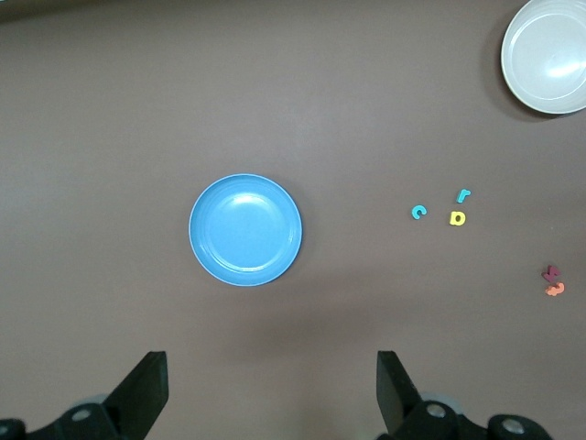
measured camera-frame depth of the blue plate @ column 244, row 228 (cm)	63.7
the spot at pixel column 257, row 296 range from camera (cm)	65.7
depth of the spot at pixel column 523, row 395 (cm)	66.2
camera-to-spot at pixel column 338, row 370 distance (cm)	66.7
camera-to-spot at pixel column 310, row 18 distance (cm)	60.6
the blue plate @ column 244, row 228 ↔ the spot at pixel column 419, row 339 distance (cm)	38.3
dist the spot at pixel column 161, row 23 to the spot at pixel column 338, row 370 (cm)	70.3
